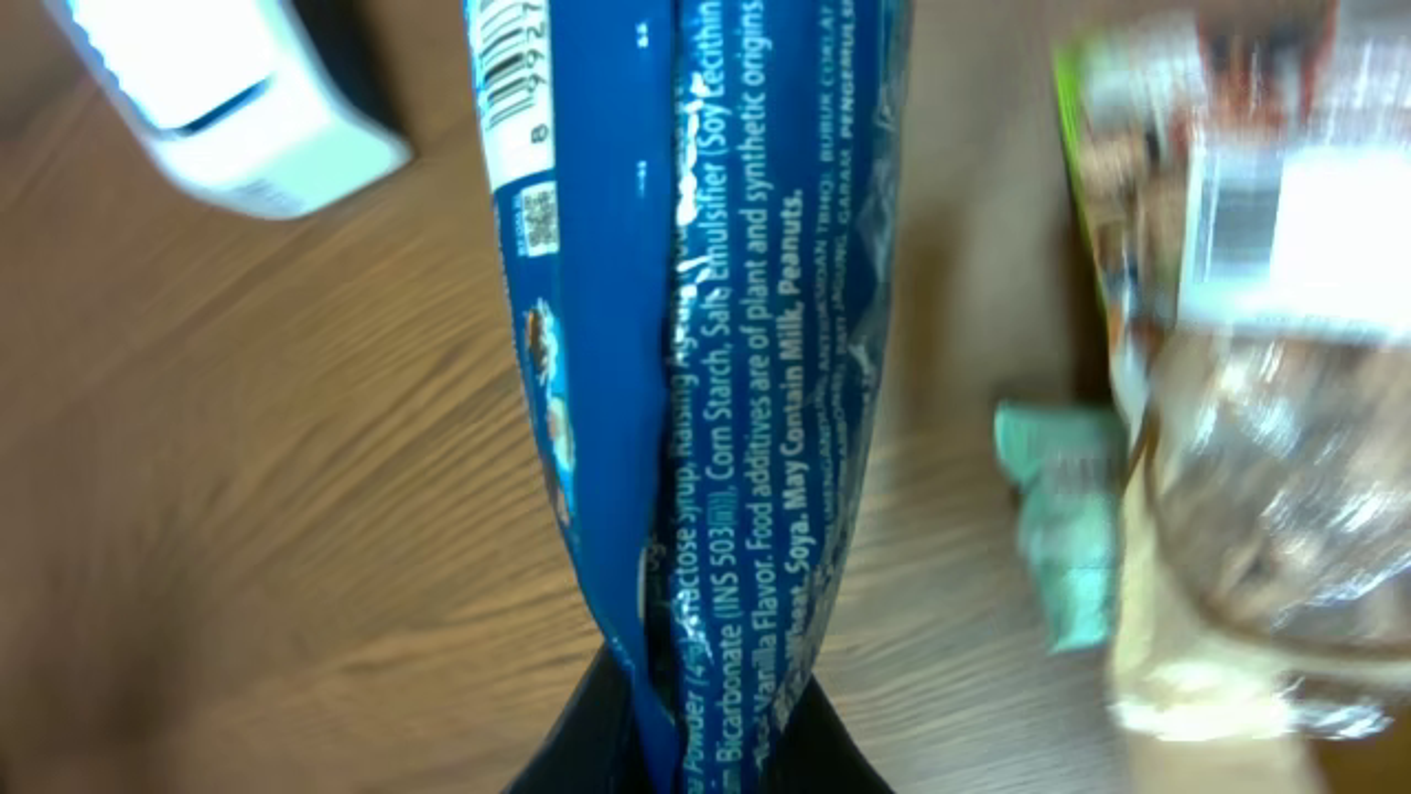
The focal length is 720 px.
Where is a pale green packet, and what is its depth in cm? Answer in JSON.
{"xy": [1061, 444], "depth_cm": 24.5}
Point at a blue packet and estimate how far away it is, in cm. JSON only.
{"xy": [693, 117], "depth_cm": 5.6}
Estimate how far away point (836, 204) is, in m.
0.060
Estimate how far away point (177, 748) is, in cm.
44.1
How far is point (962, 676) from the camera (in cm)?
28.1
